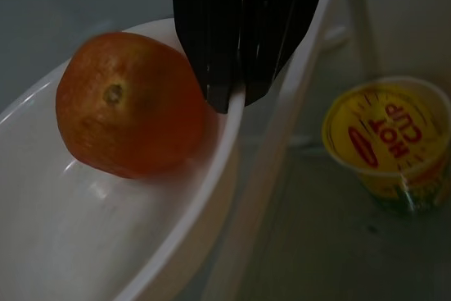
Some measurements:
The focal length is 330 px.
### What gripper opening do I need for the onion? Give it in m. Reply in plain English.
0.06 meters wide.

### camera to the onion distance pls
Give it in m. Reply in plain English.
The camera is 0.12 meters from the onion.

